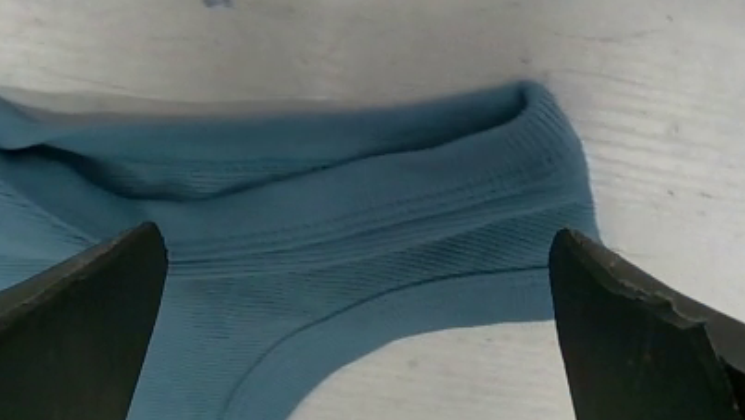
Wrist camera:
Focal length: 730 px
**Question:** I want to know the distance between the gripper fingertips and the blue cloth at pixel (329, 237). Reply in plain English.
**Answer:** About 0.058 m from the blue cloth.

